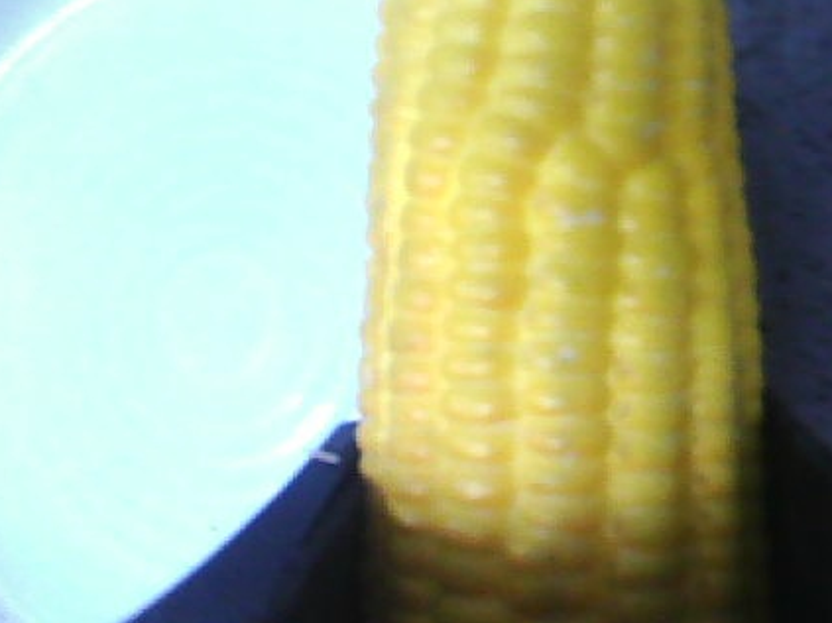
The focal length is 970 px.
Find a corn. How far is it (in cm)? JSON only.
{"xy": [555, 270], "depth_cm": 9.7}
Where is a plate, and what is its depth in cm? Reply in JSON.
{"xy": [124, 250], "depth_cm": 21.2}
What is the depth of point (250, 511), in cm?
20.0
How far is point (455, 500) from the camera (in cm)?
9.4
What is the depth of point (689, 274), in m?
0.101
